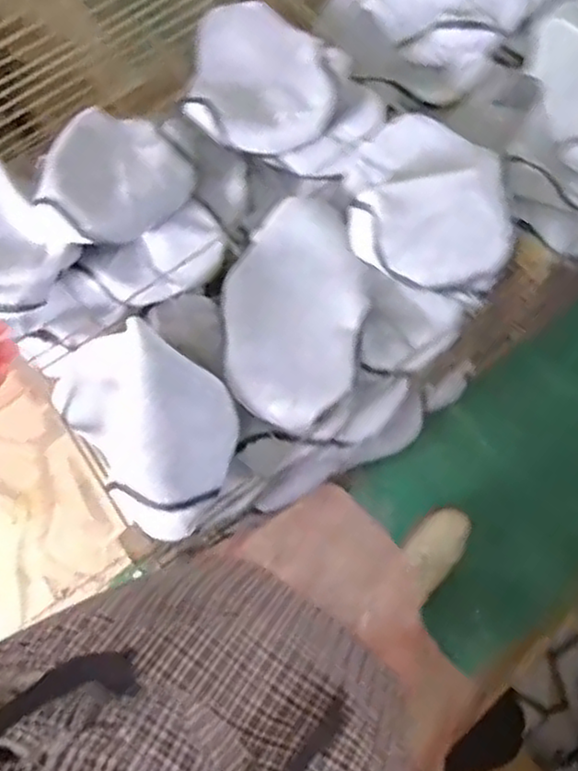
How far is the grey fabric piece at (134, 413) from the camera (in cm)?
82.8
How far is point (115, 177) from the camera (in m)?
0.904
